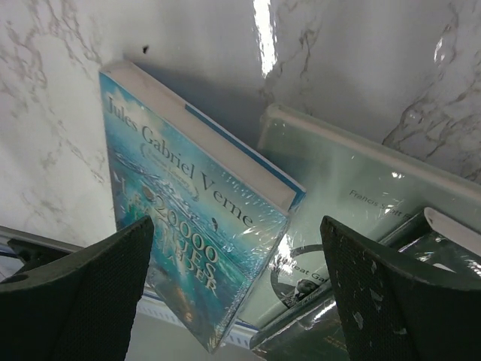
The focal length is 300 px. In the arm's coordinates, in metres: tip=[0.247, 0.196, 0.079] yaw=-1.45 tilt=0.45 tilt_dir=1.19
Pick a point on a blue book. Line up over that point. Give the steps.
Blue book: at (218, 201)
Where the gripper would land: (238, 217)
Error right in the picture ≈ -0.014 m
Error up in the picture ≈ 0.003 m
Picture right, in the arm's axes = (cos(yaw), sin(yaw)) = (cos(-1.45), sin(-1.45)) = (0.121, -0.993)
Picture up, in the arm's axes = (-sin(yaw), cos(yaw)) = (0.993, 0.121)
Move = error right × picture right + error up × picture up = -0.014 × (0.121, -0.993) + 0.003 × (0.993, 0.121) = (0.001, 0.014) m
Goal = tip + move = (0.247, 0.196) + (0.001, 0.014) = (0.248, 0.210) m
Distance to move = √(0.001² + 0.014²) = 0.014 m
Lined up before moving (within 0.02 m)? 0.014 < 0.02, so yes
